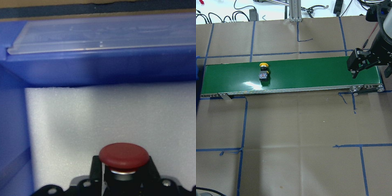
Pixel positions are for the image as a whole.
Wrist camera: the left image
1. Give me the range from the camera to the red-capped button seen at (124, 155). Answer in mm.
129
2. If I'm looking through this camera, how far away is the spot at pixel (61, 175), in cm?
17.1
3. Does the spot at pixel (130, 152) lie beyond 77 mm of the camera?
yes
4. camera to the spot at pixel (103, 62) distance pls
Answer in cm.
13.1
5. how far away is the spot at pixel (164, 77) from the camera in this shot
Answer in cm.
15.5
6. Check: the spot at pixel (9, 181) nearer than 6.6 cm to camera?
no
